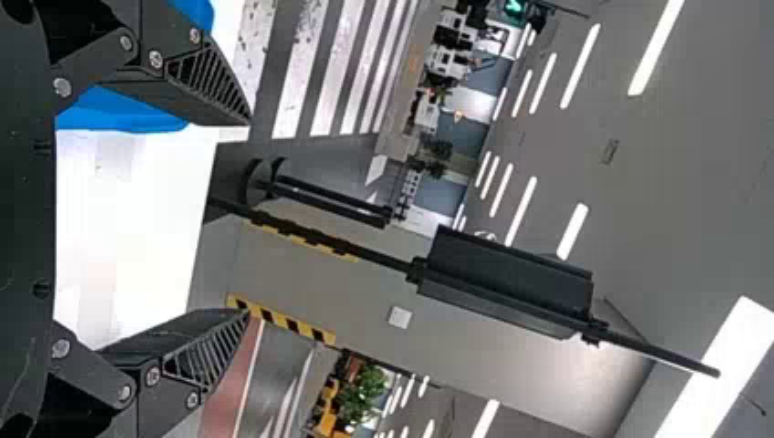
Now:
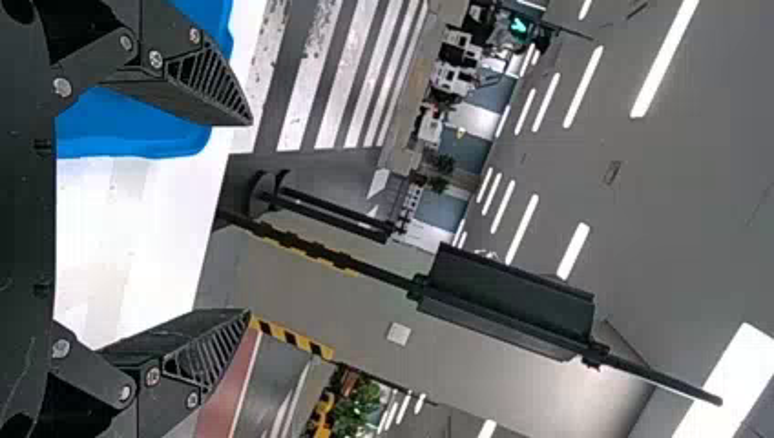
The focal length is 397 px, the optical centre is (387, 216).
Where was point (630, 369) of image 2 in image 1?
[629, 344]
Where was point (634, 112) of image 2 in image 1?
[631, 90]
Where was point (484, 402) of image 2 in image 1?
[486, 383]
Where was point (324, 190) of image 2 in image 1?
[321, 178]
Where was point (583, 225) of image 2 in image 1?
[581, 205]
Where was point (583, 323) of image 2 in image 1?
[582, 301]
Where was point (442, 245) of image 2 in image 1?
[441, 227]
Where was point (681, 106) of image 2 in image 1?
[679, 82]
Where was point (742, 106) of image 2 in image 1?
[740, 80]
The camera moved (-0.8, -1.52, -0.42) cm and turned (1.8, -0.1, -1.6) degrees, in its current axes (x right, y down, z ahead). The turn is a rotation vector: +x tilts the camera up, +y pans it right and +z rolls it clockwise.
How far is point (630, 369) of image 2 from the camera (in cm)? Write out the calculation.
Same point in image 1: (629, 344)
Lens distortion: small
With the camera's turn undone = (629, 344) rotated by (-1.8, 0.1, 1.6) degrees = (629, 365)
Shift in y = 365 - 369 = -4 px, too small to triangulate
Depth by eye ≈ 153.7 cm
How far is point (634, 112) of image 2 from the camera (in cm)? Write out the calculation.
Same point in image 1: (631, 90)
Lens distortion: small
With the camera's turn undone = (631, 90) rotated by (-1.8, 0.1, 1.6) degrees = (633, 110)
Shift in y = 110 - 112 = -2 px, too small to triangulate
Depth by eye ≈ 387.5 cm
